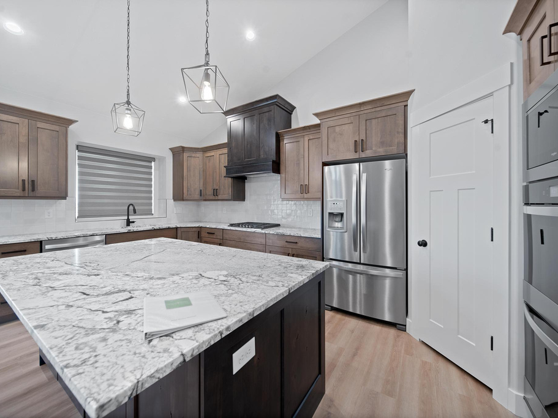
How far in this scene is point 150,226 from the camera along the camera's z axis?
4136 mm

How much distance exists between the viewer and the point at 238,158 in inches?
161

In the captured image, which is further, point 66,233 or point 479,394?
point 66,233

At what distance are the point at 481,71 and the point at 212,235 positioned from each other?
399 centimetres

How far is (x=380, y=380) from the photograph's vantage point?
175cm

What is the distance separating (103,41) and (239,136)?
1921 millimetres

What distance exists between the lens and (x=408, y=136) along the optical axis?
2355 millimetres

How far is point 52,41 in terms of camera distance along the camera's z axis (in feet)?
8.99

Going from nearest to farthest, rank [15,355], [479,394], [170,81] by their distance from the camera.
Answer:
[479,394] → [15,355] → [170,81]

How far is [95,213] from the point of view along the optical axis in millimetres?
4081

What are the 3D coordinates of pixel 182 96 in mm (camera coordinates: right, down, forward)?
(-1520, -1798, 4037)

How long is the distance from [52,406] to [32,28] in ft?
10.9

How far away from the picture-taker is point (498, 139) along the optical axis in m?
1.52

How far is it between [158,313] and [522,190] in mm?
1907

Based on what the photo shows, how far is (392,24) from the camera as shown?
3033mm

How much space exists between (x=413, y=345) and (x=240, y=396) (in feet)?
6.26

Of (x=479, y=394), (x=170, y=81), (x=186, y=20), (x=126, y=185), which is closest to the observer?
(x=479, y=394)

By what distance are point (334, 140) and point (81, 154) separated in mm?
3797

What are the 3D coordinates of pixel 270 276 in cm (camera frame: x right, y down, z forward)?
(-4, 35, 127)

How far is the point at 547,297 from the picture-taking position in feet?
3.60

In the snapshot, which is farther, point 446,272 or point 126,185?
point 126,185

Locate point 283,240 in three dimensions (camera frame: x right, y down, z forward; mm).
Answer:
(76, 430, 3343)

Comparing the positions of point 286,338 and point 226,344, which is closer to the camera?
point 226,344
